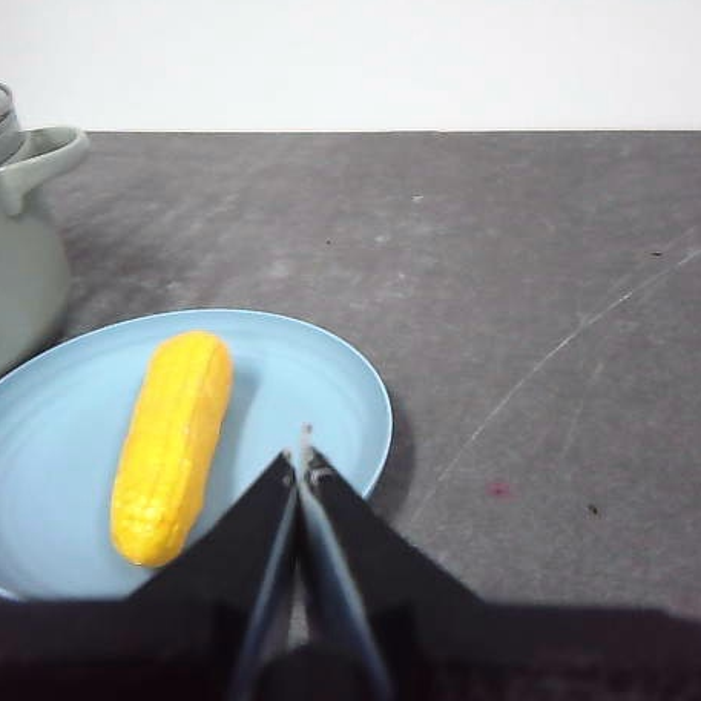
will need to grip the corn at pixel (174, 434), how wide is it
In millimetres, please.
36 millimetres
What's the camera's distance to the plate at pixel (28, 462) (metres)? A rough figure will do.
Looks like 0.32 metres.
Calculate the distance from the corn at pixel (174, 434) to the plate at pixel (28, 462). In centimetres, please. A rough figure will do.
Roughly 9 centimetres.
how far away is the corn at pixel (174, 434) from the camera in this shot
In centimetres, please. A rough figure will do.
Close to 28 centimetres.
